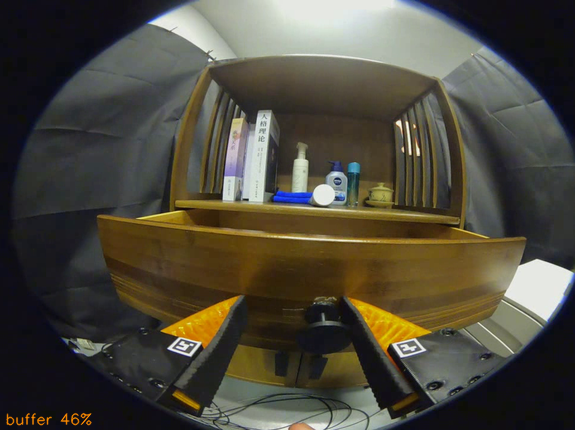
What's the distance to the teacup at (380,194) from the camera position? It's roughly 52.0 cm from the lens.
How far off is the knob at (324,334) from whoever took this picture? 10.3 cm or so.
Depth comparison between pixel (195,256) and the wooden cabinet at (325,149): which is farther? the wooden cabinet at (325,149)
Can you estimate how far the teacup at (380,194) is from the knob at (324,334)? They're about 50.9 cm apart.
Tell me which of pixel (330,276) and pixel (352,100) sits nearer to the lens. Going with pixel (330,276).
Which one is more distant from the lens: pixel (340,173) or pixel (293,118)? I'd go with pixel (293,118).
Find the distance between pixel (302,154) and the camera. That's 54.5 cm.
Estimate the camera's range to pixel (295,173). I'd say 54.1 cm.
